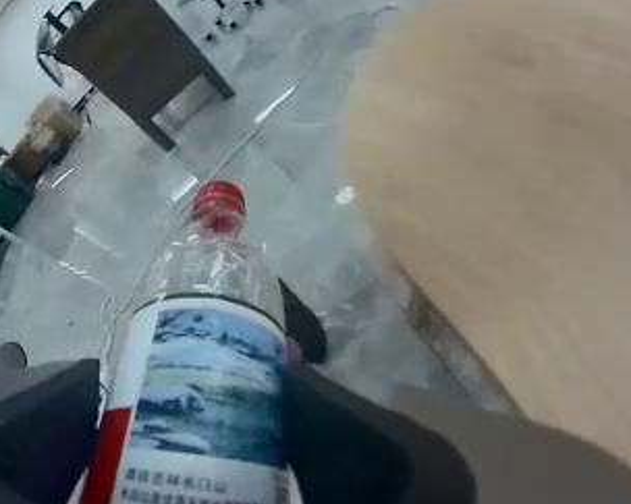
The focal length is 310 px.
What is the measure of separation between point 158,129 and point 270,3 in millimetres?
1436

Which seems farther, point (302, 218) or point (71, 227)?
point (71, 227)

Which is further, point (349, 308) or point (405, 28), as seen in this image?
point (349, 308)

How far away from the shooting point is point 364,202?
0.22 metres

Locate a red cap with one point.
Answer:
(221, 204)

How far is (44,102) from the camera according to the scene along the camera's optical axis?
2.77m

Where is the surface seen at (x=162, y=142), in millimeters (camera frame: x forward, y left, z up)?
(1324, 706, 533)

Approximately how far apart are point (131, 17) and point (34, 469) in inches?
57.21

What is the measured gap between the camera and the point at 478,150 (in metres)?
0.20

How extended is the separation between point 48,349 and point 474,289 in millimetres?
1505

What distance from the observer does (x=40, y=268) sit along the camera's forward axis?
4.795 ft

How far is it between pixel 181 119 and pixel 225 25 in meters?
1.21

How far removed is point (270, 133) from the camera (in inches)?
42.39

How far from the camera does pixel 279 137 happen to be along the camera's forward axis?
3.421 feet

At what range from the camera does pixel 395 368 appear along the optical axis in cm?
58.1

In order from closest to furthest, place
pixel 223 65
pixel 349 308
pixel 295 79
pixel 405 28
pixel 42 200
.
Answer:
pixel 405 28 < pixel 349 308 < pixel 295 79 < pixel 223 65 < pixel 42 200

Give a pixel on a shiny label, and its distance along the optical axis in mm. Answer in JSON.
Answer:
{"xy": [202, 407], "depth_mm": 64}

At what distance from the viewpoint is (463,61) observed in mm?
233

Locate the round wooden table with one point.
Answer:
(596, 160)

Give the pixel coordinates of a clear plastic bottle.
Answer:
(194, 480)

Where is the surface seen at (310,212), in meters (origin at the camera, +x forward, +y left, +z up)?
(0.833, 0.011, 0.101)
